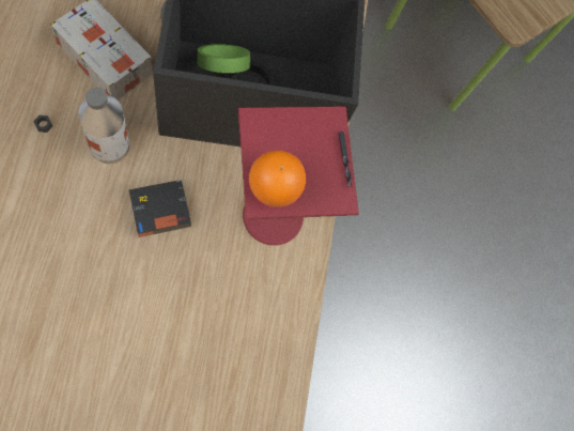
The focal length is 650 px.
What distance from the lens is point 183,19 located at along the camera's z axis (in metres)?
1.124

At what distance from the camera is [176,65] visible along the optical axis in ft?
3.851

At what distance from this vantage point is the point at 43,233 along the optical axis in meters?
1.056

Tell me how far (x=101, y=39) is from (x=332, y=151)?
483 mm

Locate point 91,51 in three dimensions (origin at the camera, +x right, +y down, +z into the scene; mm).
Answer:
(-328, -275, 1091)

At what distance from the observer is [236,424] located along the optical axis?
3.337ft

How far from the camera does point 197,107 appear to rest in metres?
1.017

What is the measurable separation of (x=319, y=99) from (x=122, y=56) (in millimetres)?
368

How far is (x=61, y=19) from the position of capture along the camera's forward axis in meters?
1.100

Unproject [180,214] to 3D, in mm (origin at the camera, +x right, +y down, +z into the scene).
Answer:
(-175, -2, 1071)

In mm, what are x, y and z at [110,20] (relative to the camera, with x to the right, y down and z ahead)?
(-302, -333, 1113)

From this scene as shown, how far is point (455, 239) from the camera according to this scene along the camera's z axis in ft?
7.146

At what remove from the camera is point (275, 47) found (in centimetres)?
118.2

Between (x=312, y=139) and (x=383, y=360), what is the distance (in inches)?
50.88

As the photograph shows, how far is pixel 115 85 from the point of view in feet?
3.579
